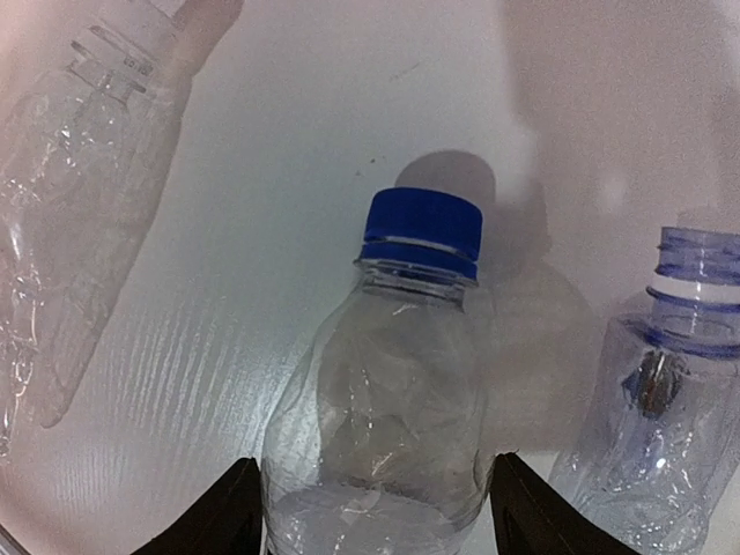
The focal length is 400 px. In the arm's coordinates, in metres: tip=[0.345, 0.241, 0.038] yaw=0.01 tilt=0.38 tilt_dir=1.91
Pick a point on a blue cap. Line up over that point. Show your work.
Blue cap: pixel (422, 231)
Going straight down, the gripper lands at: (376, 479)
Offset right in the image: about 0.012 m
Offset up in the image: about 0.063 m
Image right, in the arm's axes = (cos(yaw), sin(yaw)) = (cos(0.01), sin(0.01)) = (1.000, 0.010)
Image up, in the arm's axes = (-sin(yaw), cos(yaw)) = (-0.010, 1.000)
Move = offset right * image right + offset up * image up = 0.012 * (1.000, 0.010) + 0.063 * (-0.010, 1.000) = (0.011, 0.063) m
Goal = tip + move = (0.345, 0.241) + (0.011, 0.063) = (0.356, 0.304) m
Distance to move = sqrt(0.011^2 + 0.063^2) = 0.064 m
Lined up before the move (within 0.02 m)? 0.064 >= 0.02, so no
